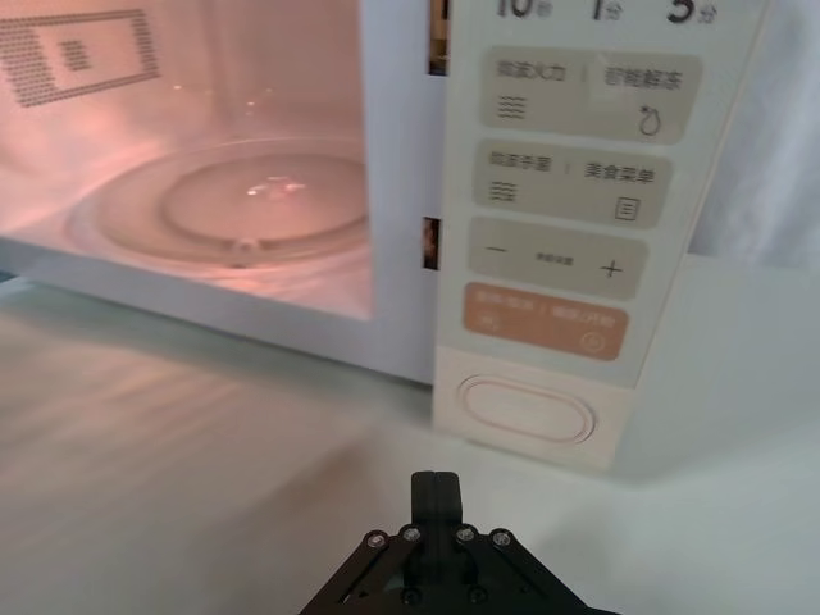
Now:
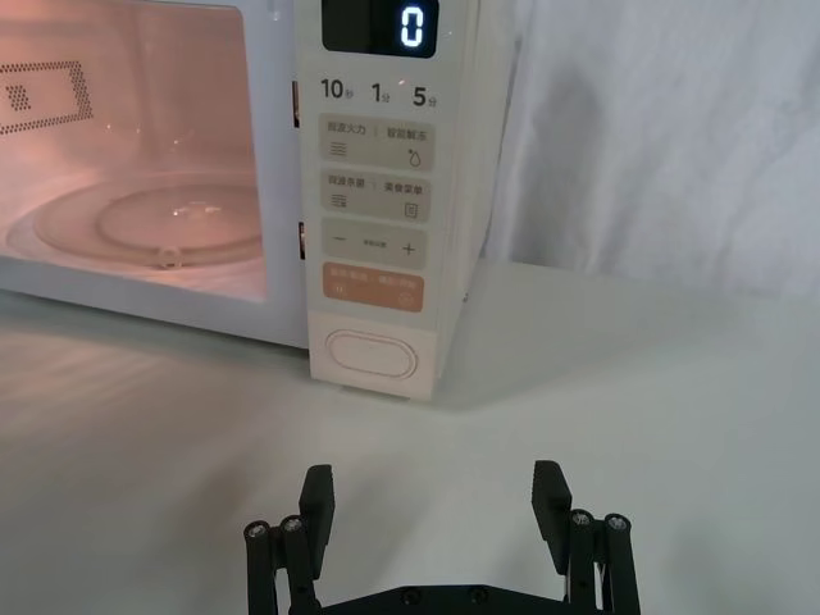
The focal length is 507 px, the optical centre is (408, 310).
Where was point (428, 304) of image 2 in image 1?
[629, 350]
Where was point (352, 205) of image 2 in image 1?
[525, 199]
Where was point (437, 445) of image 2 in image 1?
[617, 541]
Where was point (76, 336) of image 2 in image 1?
[139, 350]
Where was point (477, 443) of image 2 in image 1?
[676, 543]
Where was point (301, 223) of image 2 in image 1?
[435, 222]
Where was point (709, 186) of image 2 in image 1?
out of view
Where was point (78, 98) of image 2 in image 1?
[143, 54]
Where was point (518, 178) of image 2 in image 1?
hidden
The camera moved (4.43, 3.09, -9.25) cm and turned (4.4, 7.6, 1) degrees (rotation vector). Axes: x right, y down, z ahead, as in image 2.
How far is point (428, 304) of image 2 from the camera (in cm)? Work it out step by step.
Match in image 1: (629, 350)
Lens distortion: small
Without the rotation = (629, 350) rotated by (-4.4, -7.6, -1) degrees = (555, 384)
Disparity in x = 555 - 428 = 127 px
Pixels from centre = 555 - 408 = 147 px
Depth = (focal length · move right - pixels from centre · move ahead) / disparity = (507 · 4.43 - 147 · (-9.25)) / 127 = (2246.01 - (-1359.75)) / 127 = 3605.76 / 127 = 28.4 cm
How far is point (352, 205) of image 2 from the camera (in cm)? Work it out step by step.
Match in image 1: (525, 199)
Lens distortion: small
Without the rotation = (525, 199) rotated by (-4.4, -7.6, -1) degrees = (453, 240)
Disparity in x = 453 - 352 = 101 px
Pixels from centre = 453 - 408 = 45 px
Depth = (focal length · move right - pixels from centre · move ahead) / disparity = (507 · 4.43 - 45 · (-9.25)) / 101 = (2246.01 - (-416.25)) / 101 = 2662.26 / 101 = 26.4 cm
